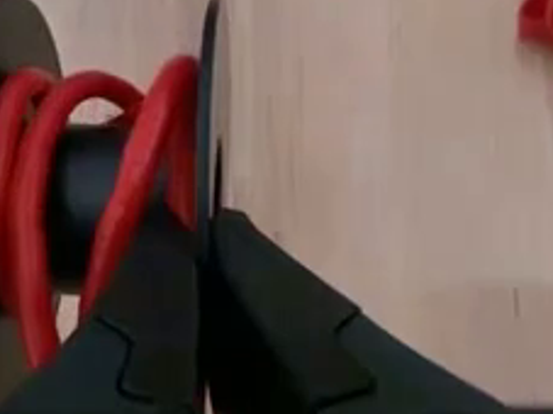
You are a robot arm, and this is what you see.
Estimate how far from the lens the surface at (483,200) is. The depth is 242 millimeters.
How long would a straight line from the surface at (461,171) to the surface at (352,256) be? approx 40 millimeters
How far would I have to move to get from the surface at (174,215) to the surface at (403,93) in a straight line? Best guess: 169 millimeters.
Check which of the surface at (174,215) and the surface at (259,149) is farther from the camera. The surface at (259,149) is farther.
What is the direct line distance between the surface at (259,149) and the surface at (483,200)? Straight line: 69 millimeters.
Find the distance between the surface at (461,171) and the camera. Maybe 246 millimeters.
What's the distance to the surface at (42,186) from the camera position? Close to 110 millimeters.
